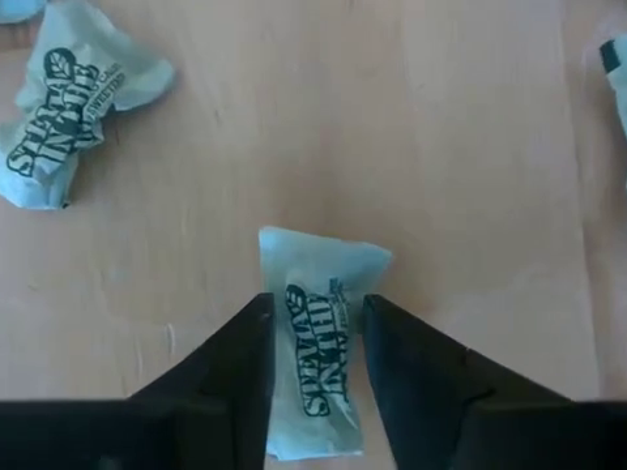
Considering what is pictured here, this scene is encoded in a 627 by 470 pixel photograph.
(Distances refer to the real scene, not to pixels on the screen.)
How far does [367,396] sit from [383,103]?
76 mm

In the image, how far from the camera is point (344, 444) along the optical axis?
10.4 cm

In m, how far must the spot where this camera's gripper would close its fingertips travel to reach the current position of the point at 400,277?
0.023

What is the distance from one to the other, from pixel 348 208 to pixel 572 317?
70 mm

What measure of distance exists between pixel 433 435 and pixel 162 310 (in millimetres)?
69

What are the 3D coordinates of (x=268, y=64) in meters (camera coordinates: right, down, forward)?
(-0.011, -0.041, 0.102)

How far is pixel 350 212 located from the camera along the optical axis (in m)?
0.109

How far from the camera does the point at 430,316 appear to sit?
114mm

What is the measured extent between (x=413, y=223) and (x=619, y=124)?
0.060 meters

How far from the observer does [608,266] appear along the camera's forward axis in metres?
0.120

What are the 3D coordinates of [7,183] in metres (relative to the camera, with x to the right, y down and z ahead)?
(-0.066, -0.011, 0.086)

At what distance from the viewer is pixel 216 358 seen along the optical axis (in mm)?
70

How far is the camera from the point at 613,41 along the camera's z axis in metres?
0.104

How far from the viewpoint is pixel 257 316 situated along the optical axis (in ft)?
0.296

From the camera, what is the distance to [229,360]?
0.069 metres

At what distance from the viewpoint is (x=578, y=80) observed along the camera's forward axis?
0.372 ft

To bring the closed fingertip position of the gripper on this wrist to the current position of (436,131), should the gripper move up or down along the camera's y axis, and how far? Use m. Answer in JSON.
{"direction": "up", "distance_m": 0.046}

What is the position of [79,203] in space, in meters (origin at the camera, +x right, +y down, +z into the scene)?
(-0.057, -0.008, 0.099)

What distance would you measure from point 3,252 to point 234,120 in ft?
0.215

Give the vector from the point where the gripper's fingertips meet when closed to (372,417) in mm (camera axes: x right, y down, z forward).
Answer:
(14, 29, 5)

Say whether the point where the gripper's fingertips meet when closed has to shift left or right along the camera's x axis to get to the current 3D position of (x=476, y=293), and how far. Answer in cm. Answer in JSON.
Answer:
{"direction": "right", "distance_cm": 4.1}

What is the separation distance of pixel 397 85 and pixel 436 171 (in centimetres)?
2.4
